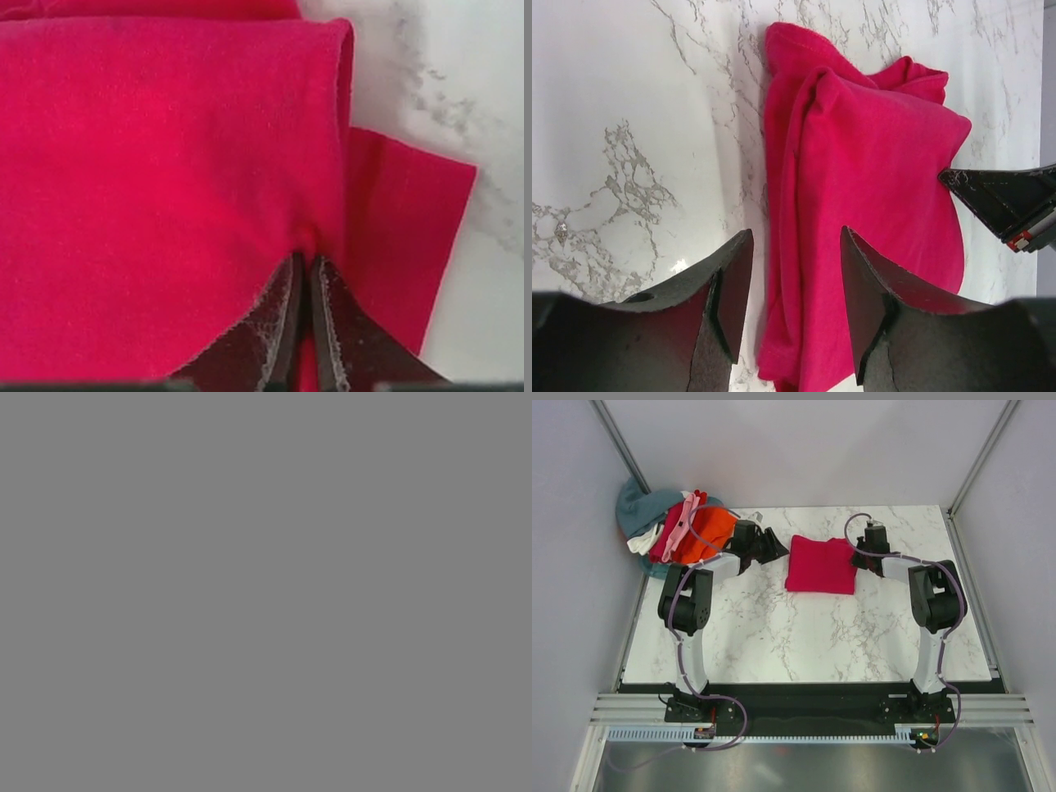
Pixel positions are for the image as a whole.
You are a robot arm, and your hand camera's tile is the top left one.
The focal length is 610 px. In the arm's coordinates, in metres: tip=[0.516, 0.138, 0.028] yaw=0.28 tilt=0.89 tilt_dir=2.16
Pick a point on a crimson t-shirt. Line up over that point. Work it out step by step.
Crimson t-shirt: pixel (86, 175)
Spot straight below the gripper: (323, 269)
Offset right in the picture ≈ -0.054 m
Offset up in the picture ≈ 0.025 m
Picture right, in the arm's axes = (cos(yaw), sin(yaw)) = (cos(0.28), sin(0.28)) = (0.961, 0.276)
Picture up, in the arm's axes = (-sin(yaw), cos(yaw)) = (-0.276, 0.961)
Move = offset right × picture right + offset up × picture up = -0.054 × (0.961, 0.276) + 0.025 × (-0.276, 0.961) = (-0.059, 0.009) m
Target = tip + move = (0.516, 0.138) + (-0.059, 0.009) = (0.457, 0.147) m
Length of the move = √((-0.059)² + 0.009²) = 0.060 m
Lined up before the move (within 0.02 m)? 0.060 ≥ 0.02, so no
